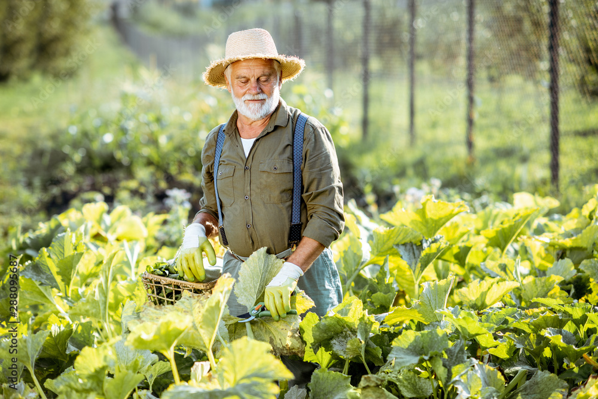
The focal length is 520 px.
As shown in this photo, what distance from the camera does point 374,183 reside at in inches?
209

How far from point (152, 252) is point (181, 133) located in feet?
11.3

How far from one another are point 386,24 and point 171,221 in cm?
478

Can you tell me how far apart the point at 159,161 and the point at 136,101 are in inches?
48.0

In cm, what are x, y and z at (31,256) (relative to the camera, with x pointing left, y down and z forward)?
(134, 29, 261)

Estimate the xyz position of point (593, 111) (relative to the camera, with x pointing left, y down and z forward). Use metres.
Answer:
(-2.40, -0.72, 4.24)

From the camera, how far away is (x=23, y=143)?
8914 mm

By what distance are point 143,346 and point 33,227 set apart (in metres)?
3.90

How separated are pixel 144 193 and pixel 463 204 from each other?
4.01 m

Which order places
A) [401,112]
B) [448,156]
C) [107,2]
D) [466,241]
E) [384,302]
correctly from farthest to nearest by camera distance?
[107,2]
[401,112]
[448,156]
[466,241]
[384,302]

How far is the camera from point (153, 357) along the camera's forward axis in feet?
4.85

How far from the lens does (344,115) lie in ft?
20.2

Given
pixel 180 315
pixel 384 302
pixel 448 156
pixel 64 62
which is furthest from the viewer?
pixel 64 62

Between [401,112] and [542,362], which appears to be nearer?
[542,362]

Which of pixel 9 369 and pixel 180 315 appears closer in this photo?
pixel 180 315

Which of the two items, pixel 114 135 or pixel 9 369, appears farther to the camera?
pixel 114 135

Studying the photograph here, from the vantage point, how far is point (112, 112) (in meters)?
7.46

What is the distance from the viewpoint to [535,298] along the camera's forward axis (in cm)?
168

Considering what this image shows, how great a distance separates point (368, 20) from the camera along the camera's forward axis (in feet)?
23.5

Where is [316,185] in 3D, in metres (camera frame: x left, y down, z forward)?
(-0.06, -0.05, 1.80)

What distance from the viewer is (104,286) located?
1.71m

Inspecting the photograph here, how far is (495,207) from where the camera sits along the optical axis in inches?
128

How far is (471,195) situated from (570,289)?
245cm
